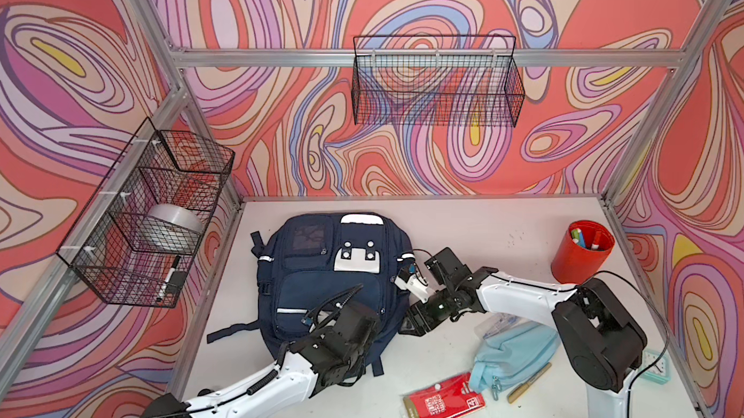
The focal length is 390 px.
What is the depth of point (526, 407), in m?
0.842
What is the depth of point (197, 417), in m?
0.441
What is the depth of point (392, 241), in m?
1.043
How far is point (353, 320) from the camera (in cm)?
65.2
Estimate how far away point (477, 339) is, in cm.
93.5
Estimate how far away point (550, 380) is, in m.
0.878
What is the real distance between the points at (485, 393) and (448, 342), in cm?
13.8
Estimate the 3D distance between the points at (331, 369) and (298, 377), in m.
0.063
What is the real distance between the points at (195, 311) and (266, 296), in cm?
23.8
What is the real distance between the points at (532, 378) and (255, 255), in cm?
76.8
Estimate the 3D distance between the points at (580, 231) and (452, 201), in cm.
42.0
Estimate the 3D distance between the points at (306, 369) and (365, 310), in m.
0.153
